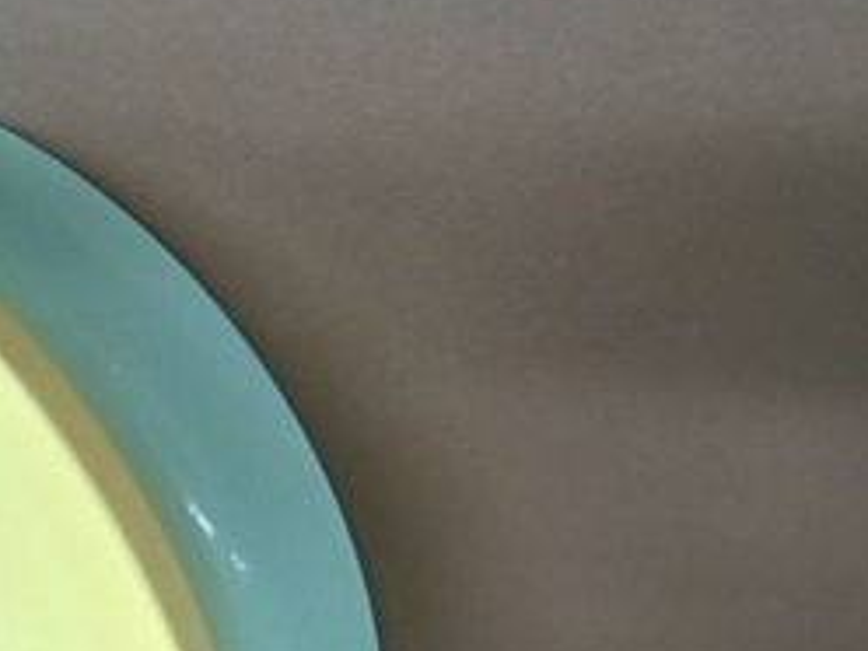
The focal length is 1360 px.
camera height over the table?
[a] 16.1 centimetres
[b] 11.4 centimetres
[a]
